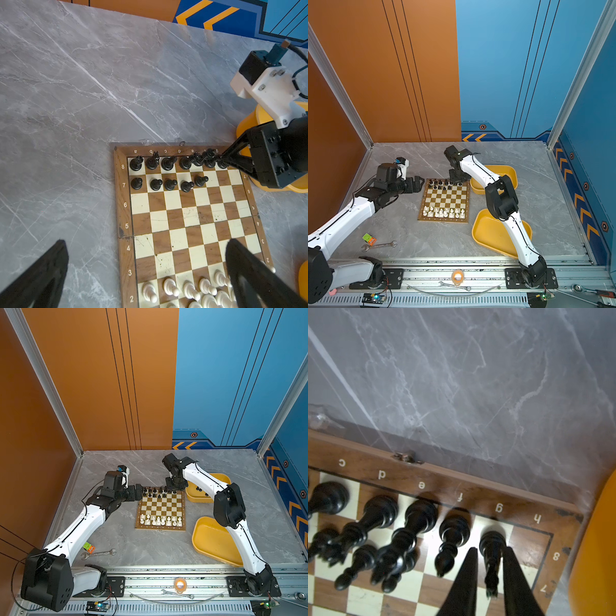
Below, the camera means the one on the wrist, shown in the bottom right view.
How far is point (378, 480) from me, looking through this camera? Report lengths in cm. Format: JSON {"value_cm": 12.0}
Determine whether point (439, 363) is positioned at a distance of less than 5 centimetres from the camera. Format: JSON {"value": false}
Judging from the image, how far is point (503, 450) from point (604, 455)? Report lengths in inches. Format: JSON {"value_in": 2.7}
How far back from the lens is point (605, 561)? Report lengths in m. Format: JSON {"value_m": 0.081}
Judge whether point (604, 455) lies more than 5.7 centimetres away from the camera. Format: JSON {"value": true}
